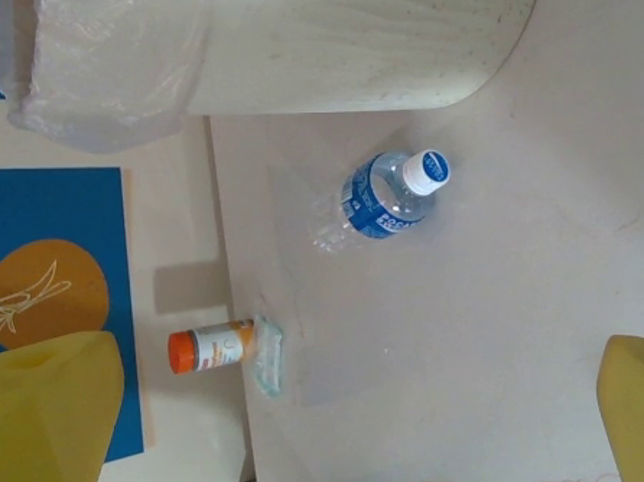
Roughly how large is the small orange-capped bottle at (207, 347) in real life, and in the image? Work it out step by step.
Physical span ≈ 10.6 cm
Edge pixels: (169, 354), (253, 340)
Span in pixels = √((253 − 169)² + (354 − 340)²) = 85 px
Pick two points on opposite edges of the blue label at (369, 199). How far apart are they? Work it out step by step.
Physical span ≈ 5.8 cm
Edge pixels: (353, 173), (390, 235)
Span in pixels = √((390 − 353)² + (235 − 173)²) = 72 px
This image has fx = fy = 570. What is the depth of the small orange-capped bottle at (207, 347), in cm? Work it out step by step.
Depth = focal length × physical span / span in pixels = 570 × 10.6 / 85 = 71.1 cm
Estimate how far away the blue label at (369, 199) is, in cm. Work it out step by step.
Depth = focal length × physical span / span in pixels = 570 × 5.8 / 72 = 45.9 cm
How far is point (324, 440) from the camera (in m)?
0.620
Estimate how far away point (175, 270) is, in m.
0.881
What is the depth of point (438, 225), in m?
0.468
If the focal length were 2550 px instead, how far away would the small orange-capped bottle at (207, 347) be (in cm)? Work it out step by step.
Depth = focal length × physical span / span in pixels = 2550 × 10.6 / 85 = 318.0 cm
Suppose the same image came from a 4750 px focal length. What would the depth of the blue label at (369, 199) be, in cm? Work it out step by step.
Depth = focal length × physical span / span in pixels = 4750 × 5.8 / 72 = 382.6 cm
